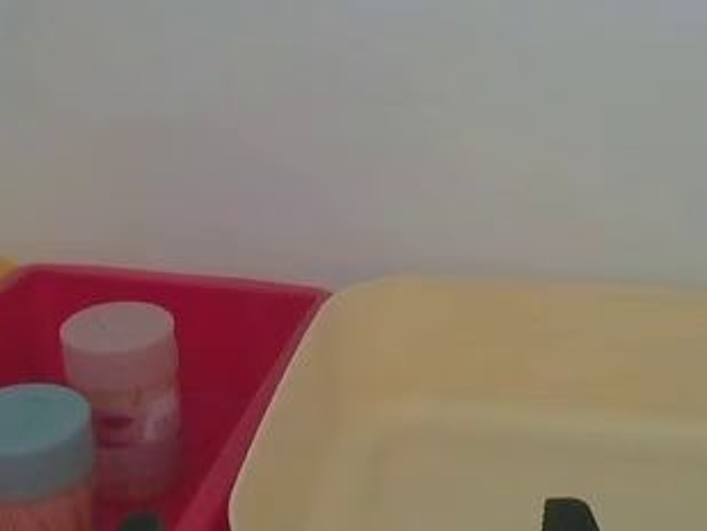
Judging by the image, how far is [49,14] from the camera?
1.706 ft

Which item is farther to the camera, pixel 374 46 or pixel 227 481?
pixel 374 46

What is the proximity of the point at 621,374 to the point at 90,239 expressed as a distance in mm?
330

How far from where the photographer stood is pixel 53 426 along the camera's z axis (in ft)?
1.063

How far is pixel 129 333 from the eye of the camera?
1.272ft

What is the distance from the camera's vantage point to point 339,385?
0.453 metres

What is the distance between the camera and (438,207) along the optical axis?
514 millimetres

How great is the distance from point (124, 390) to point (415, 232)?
8.24 inches

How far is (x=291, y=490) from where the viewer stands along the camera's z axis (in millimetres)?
365

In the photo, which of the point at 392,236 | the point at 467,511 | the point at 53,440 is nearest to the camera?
the point at 53,440

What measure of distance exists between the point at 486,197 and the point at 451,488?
0.168m

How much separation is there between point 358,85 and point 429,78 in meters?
0.039

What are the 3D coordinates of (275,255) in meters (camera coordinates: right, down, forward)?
(-0.048, -0.006, 0.550)

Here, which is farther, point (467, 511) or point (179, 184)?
point (179, 184)

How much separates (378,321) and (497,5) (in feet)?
0.552

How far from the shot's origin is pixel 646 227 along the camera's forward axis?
48.7cm

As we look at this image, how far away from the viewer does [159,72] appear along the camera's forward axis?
1.712 feet

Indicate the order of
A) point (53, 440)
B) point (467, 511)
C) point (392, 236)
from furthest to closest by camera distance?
1. point (392, 236)
2. point (467, 511)
3. point (53, 440)

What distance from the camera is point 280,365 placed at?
391 mm

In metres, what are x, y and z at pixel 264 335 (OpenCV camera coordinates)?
(-0.047, 0.037, 0.471)

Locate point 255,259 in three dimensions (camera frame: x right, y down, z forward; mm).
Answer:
(-61, -3, 553)

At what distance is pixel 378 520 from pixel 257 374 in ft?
0.372
